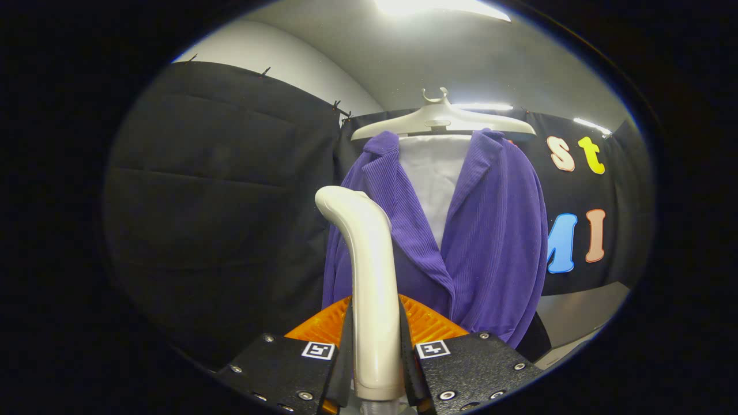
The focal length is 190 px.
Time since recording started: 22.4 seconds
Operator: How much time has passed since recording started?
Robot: 22.4 seconds have passed since recording started.
Operator: Which object has the greater depth, the steamer at pixel (371, 288) or the spot at pixel (432, 172)?
Robot: Looks like the spot at pixel (432, 172).
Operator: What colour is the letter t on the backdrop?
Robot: The letter t is yellow.
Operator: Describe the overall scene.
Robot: A gripper faces a piece of clothing on a pale hanger, in front of dark fabric curtains. Colourful cut-out letters are on the dark backdrop to the right, and bright lights shine from the ceiling.
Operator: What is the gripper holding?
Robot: The gripper is holding a cream-coloured wand that looks like the head of a garment steamer.
Operator: How far does the camera sit from the purple jacket at pixel (489, 231)? Use meters.
Robot: It's about 0.220 m away.
Operator: What is the depth separation between point (478, 285) and point (371, 171), the farther of the two? Use meters.
Robot: The gap is 0.054 m.
